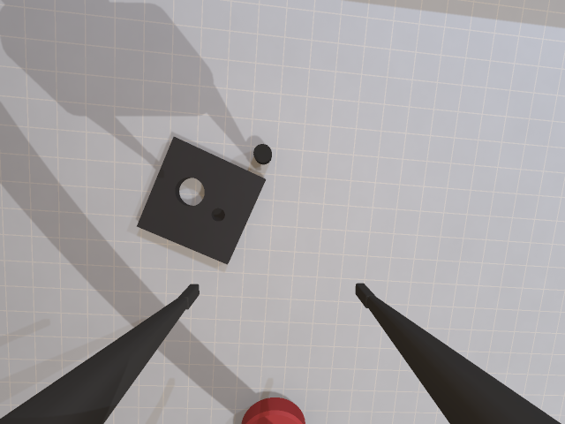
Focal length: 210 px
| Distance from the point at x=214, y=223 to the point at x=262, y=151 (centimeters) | 10 |
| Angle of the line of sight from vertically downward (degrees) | 6 |
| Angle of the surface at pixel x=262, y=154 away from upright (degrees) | 90 |
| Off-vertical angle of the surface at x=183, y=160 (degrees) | 90 |
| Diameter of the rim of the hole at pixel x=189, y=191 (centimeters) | 3 |
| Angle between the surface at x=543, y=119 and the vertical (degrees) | 90 |
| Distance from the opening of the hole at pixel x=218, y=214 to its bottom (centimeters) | 1 |
